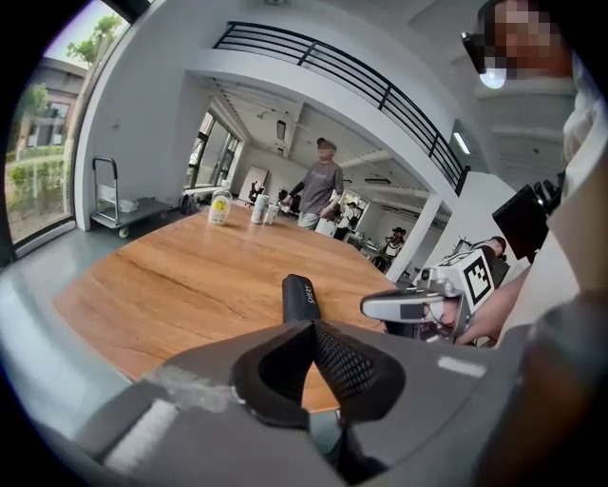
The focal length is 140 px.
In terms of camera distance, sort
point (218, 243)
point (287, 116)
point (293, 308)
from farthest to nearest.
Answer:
point (287, 116) > point (218, 243) > point (293, 308)

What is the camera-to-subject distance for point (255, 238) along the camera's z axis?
19.85 inches

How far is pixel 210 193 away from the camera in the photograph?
374.8cm

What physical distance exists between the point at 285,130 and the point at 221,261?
410.2 centimetres

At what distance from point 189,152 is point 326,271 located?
3767 mm

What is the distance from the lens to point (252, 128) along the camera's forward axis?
3.580 m

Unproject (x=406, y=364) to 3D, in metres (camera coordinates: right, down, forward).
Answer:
(0.042, 0.050, 0.044)

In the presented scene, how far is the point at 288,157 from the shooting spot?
190.29 inches

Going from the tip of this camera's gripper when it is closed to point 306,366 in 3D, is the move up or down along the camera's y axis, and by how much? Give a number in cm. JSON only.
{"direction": "down", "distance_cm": 3.4}

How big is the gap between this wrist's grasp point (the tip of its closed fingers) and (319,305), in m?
0.213

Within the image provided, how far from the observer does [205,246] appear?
32.9 cm

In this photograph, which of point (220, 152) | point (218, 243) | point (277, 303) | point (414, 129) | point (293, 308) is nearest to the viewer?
point (293, 308)

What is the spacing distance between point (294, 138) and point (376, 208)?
376.1 centimetres

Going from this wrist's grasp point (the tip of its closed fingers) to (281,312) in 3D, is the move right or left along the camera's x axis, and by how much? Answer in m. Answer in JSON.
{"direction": "left", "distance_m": 0.057}

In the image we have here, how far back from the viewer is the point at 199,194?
326.0 centimetres

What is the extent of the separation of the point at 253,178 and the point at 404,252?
18.060ft

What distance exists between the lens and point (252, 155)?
4.696m

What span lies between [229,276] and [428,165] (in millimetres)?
3403

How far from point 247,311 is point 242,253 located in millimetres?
198

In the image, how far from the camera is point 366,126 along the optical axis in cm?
170.3

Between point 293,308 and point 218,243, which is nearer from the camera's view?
point 293,308

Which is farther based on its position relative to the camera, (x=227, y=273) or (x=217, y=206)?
(x=217, y=206)

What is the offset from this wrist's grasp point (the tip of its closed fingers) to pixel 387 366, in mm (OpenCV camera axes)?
(25, -4, -65)

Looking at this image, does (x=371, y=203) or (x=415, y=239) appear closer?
(x=415, y=239)

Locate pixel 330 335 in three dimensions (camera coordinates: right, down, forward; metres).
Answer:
(0.013, 0.054, 0.080)

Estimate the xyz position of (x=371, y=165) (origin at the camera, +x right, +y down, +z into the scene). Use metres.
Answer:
(1.600, -2.087, 3.164)

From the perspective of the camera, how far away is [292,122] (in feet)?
8.581
